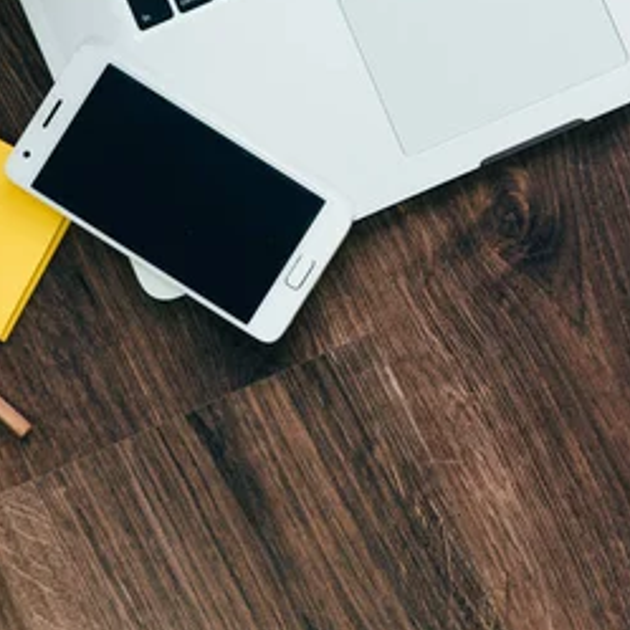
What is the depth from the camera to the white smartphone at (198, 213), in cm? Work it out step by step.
Opposite edges: (41, 104), (319, 283)
Actual span across the view ≈ 18.1 cm
Span in pixels = sqrt((319 - 41)^2 + (283 - 104)^2) = 331 px
Focal length ≈ 1240 px
Depth = focal length * actual span / span in pixels = 1240 * 18.1 / 331 = 67.8 cm
